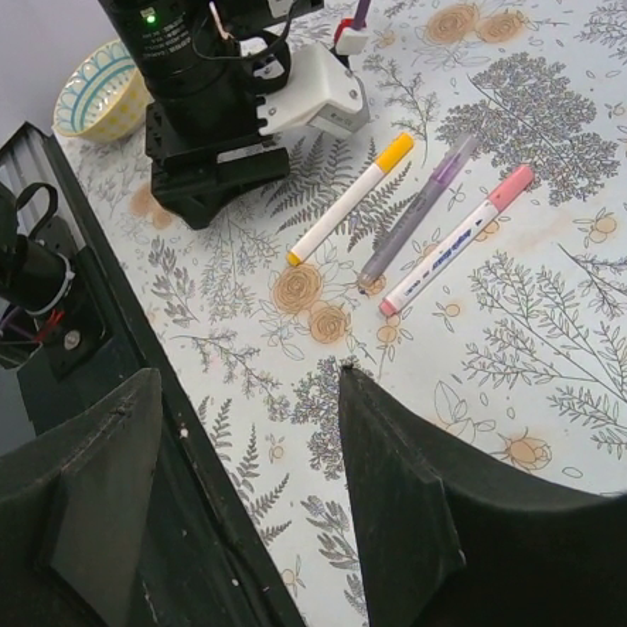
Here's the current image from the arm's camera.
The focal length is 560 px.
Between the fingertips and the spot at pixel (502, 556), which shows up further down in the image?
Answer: the spot at pixel (502, 556)
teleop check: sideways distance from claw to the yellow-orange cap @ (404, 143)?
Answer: right by 4.1in
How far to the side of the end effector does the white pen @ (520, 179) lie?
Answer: right by 6.3in
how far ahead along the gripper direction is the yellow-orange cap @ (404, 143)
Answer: 10.3in
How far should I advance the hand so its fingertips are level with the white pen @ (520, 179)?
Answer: 7.6in
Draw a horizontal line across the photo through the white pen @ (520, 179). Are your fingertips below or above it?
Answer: below
